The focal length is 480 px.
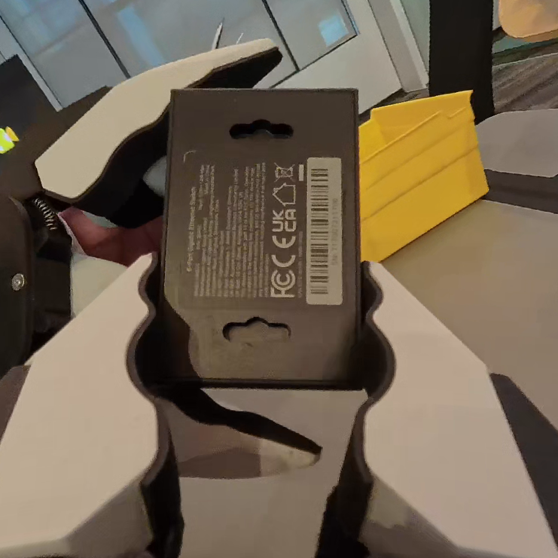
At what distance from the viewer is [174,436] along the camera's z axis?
130 mm

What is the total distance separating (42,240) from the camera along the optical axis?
0.164 metres

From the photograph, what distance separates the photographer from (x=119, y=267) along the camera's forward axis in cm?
18.3

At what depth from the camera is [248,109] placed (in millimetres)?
135

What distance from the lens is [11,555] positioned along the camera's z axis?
0.057 m

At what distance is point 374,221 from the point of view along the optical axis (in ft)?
1.571

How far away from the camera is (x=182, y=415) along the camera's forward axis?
12.9 cm

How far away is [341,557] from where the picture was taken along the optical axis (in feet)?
0.758

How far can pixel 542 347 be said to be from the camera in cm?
29.6
